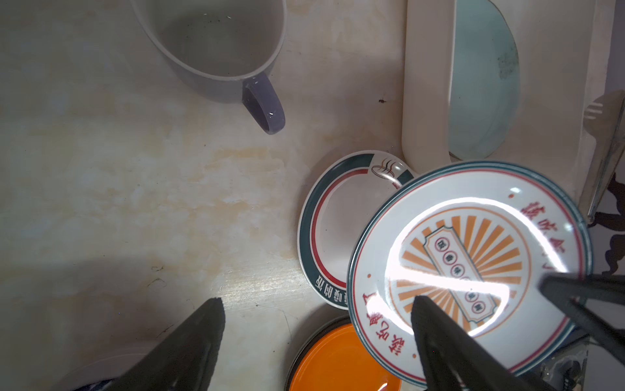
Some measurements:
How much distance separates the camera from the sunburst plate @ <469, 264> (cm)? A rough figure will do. Around 18 centimetres.
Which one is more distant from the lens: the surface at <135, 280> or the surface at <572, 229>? That would be the surface at <135, 280>.
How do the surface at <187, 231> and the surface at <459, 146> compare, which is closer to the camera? Closer: the surface at <187, 231>
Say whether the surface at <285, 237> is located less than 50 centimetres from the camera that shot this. yep
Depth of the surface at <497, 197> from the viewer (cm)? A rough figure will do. Depth: 16 centimetres.
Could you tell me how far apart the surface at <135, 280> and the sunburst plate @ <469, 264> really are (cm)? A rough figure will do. I get 29 centimetres.
